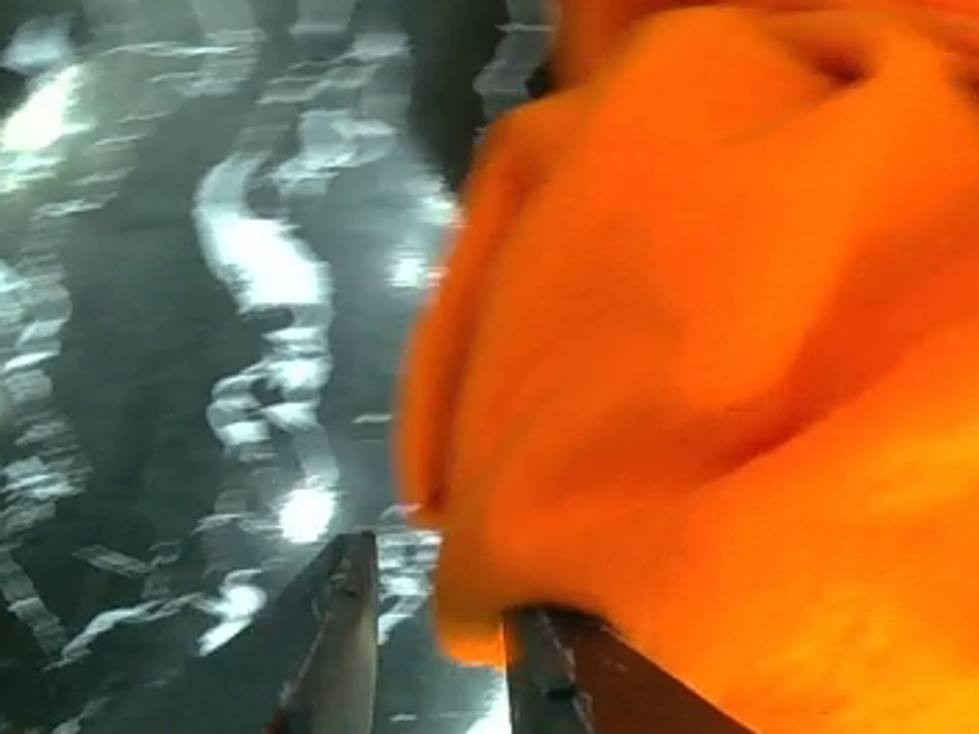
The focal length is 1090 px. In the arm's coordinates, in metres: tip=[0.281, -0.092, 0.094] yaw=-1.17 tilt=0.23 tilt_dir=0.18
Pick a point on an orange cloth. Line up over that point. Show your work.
Orange cloth: at (880, 343)
Spot straight below the gripper: (424, 260)
Gap right in the image ≈ 0.059 m
Gap up in the image ≈ 0.027 m (measured parallel to the ground, though from here the point appears below the landing spot)
Image right, in the arm's axes = (cos(yaw), sin(yaw)) = (cos(-1.17), sin(-1.17)) = (0.390, -0.921)
Image up, in the arm's axes = (-sin(yaw), cos(yaw)) = (0.921, 0.390)
Move = gap right × image right + gap up × image up = 0.059 × (0.390, -0.921) + 0.027 × (0.921, 0.390) = (0.048, -0.044) m
Target = tip + move = (0.281, -0.092) + (0.048, -0.044) = (0.329, -0.136) m
Length of the move = √(0.048² + (-0.044)²) = 0.065 m
Lined up before moving (within 0.02 m)? 0.065 ≥ 0.02, so no
